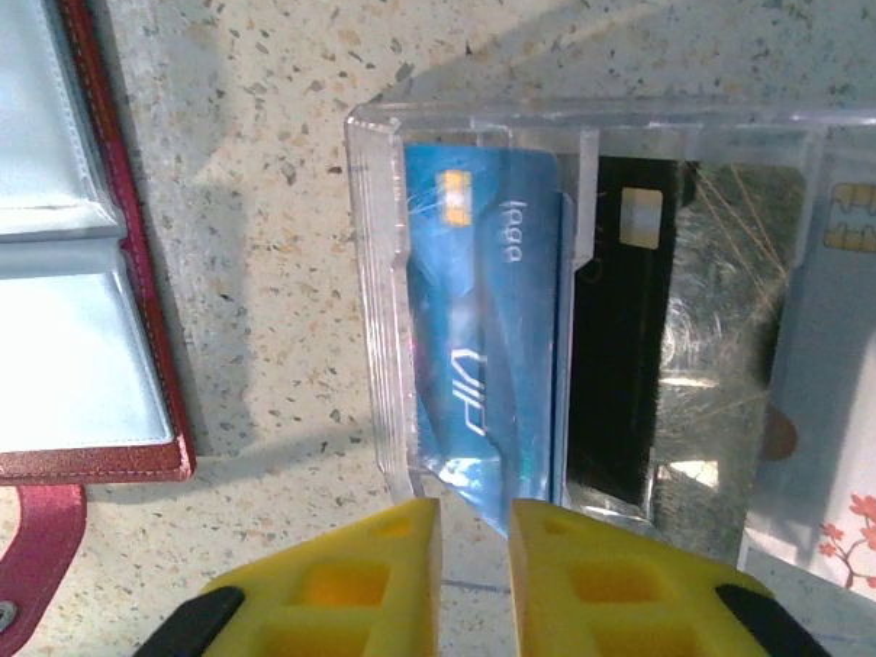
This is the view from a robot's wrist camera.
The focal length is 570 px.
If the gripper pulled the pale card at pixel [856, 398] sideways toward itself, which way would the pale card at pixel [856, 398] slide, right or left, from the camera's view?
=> Left
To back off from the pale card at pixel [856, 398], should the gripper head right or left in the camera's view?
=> Left
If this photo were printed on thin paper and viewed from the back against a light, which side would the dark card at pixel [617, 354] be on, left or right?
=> Left
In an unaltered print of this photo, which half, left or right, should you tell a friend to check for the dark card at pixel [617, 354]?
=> Right
